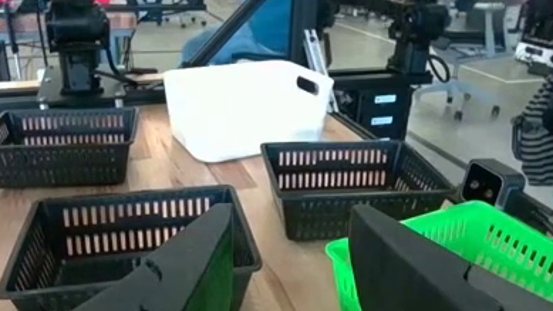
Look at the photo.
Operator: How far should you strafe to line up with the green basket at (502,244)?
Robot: Right 17.6 cm.
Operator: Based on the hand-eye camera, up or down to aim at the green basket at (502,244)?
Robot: Down.
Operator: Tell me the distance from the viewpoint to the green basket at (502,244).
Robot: 34.9 cm.
